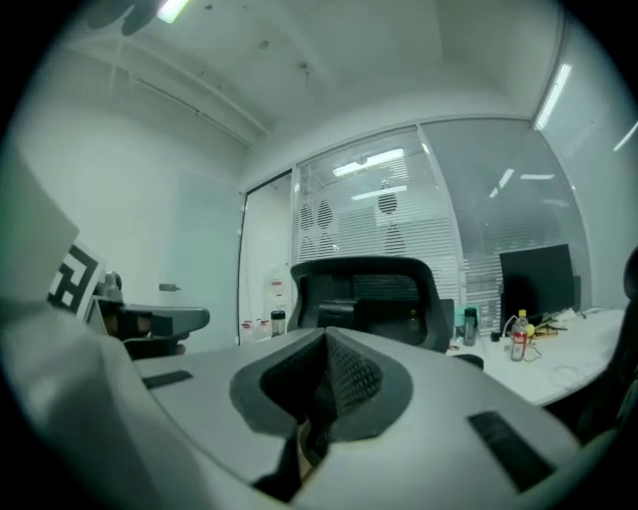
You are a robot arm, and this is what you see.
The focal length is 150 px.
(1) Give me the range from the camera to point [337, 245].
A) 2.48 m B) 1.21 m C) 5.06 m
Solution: B
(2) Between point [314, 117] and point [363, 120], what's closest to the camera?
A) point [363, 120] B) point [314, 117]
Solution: A
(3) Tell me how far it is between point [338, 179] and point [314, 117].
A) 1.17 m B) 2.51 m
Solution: A
